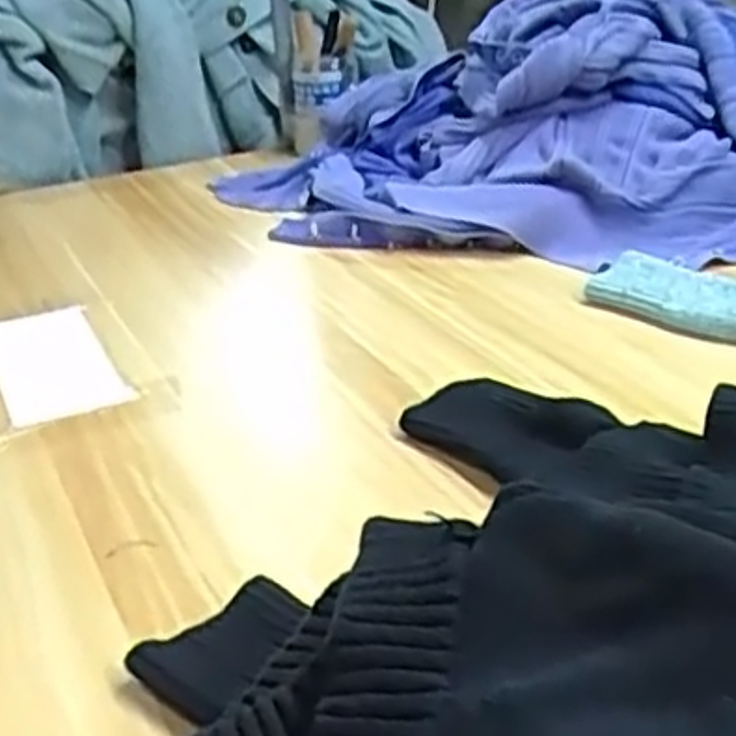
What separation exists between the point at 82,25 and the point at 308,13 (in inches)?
10.10

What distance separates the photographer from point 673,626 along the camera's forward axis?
12.86 inches

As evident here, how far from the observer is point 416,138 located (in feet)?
3.647

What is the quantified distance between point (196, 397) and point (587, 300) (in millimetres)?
303

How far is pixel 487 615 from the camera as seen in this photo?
34.6 centimetres

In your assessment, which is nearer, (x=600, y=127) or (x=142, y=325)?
(x=142, y=325)

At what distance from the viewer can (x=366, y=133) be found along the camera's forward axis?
3.852 feet

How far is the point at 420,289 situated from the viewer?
904 mm

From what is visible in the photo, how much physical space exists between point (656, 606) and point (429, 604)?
0.070 metres

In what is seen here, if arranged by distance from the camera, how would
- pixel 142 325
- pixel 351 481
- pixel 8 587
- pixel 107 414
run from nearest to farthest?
pixel 8 587 → pixel 351 481 → pixel 107 414 → pixel 142 325

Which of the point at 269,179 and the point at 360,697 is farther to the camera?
the point at 269,179

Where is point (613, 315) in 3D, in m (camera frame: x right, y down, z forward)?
(0.183, -0.039, 0.826)

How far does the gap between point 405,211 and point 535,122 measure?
5.84 inches

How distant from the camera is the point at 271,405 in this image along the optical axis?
753 millimetres

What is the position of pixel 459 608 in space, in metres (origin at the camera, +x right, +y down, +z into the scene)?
(0.028, 0.074, 0.346)

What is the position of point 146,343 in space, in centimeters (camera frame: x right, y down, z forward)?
(-16.5, -1.8, 84.4)

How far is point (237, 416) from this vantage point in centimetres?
74.4

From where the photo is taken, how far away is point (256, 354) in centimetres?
82.6

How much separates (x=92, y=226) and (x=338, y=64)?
0.328 metres

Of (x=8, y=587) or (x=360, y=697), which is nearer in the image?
(x=360, y=697)

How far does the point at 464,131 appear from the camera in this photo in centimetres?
107.0

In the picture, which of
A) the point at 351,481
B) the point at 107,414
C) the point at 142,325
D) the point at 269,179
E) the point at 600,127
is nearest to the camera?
the point at 351,481

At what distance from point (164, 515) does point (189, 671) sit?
151 mm
